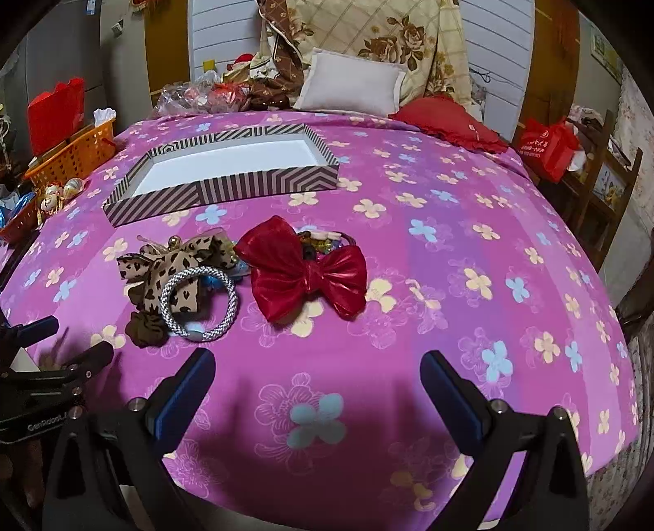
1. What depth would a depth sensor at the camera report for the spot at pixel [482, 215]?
about 33.3 cm
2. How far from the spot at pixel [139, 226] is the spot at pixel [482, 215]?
about 49.1 cm
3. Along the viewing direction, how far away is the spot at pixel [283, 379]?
about 15.4 cm
